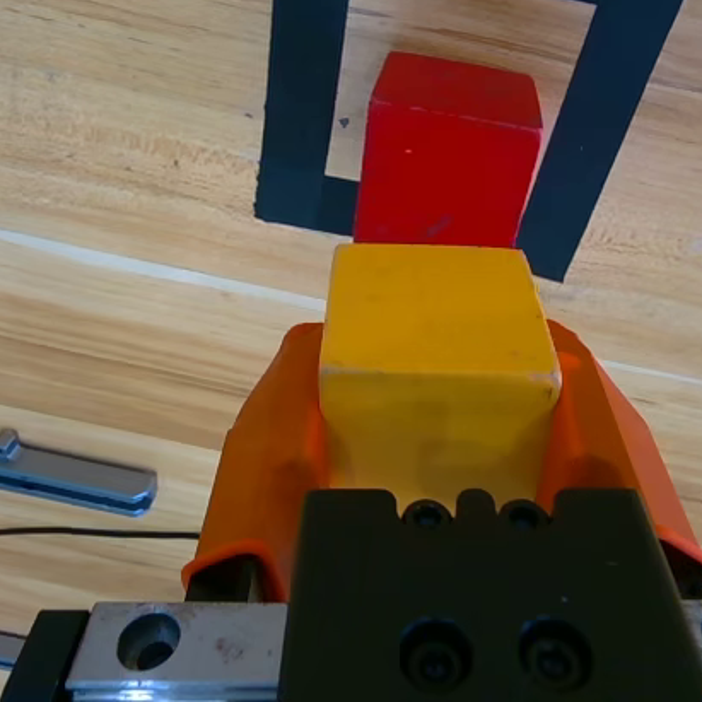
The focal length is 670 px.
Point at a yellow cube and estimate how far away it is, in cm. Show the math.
Pixel: (439, 368)
Opposite edges: (320, 376), (559, 376)
Size in the image = 559 - 320 = 239 px
Physical size: about 4.0 cm
Distance from the camera = focal length * physical size / size in the image = 670 * 4.0 / 239 = 11.2 cm
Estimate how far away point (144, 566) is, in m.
0.347
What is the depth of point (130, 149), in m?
0.205
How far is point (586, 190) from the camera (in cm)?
19.8
